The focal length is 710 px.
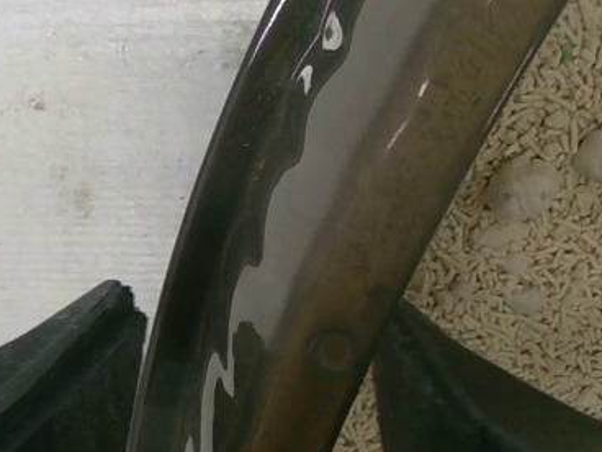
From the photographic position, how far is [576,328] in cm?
20.4

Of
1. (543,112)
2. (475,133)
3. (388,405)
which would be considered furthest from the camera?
(543,112)

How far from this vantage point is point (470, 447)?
0.071 meters

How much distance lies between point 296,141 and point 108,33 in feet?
0.390

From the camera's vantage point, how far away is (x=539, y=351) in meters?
0.207

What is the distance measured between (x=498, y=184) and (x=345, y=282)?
0.111 m

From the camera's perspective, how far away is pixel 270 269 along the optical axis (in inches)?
4.14

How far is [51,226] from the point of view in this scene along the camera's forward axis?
0.715 feet

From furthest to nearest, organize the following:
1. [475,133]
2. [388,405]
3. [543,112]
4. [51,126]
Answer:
[51,126] > [543,112] > [388,405] > [475,133]

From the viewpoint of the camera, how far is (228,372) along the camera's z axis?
114 millimetres

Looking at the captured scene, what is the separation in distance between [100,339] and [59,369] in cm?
2.2

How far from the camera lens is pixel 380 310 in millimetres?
98

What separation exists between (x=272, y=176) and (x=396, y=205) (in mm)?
24

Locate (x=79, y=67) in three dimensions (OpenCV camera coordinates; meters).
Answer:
(-0.065, -0.046, 0.204)

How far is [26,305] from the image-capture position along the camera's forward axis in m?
0.226

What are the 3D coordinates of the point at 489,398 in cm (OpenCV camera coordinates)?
(2.3, 2.1, 8.6)

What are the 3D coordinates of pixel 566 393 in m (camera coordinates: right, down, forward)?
(0.078, 0.049, 0.210)

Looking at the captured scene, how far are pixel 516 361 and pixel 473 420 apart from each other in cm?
13.7

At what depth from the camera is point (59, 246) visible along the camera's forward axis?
0.721 ft

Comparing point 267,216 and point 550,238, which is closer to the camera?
point 267,216

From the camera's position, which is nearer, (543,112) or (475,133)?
(475,133)

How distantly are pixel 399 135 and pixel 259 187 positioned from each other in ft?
0.098

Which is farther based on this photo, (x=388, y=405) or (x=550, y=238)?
(x=550, y=238)
